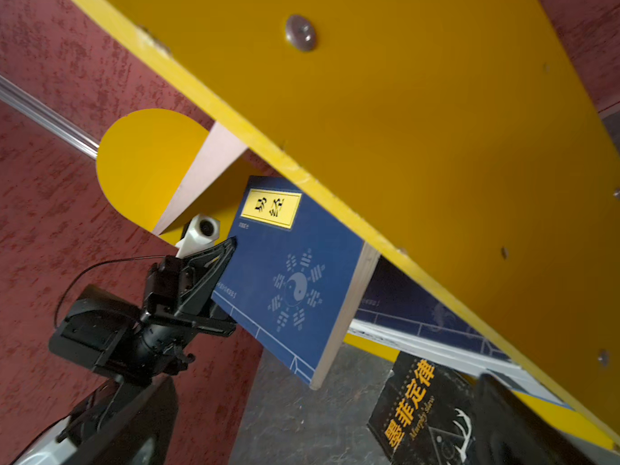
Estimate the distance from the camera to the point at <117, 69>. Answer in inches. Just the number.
24.2
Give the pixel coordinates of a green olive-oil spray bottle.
Green olive-oil spray bottle not found
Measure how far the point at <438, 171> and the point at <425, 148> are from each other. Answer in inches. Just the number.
0.4
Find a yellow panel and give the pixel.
<407, 146>
